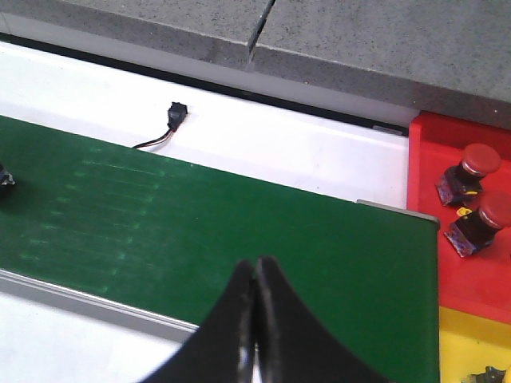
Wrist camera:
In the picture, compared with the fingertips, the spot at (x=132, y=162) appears higher.
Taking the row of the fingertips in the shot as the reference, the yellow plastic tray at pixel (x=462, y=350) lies below it.
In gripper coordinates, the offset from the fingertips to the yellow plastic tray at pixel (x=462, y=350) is 7.3 in right, 7.7 in down and 7.0 in forward.
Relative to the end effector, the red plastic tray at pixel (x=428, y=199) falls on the right.
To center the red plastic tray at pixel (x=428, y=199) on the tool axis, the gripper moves 7.9 in right and 4.2 in down.
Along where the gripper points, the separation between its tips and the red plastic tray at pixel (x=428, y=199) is 12.4 in.
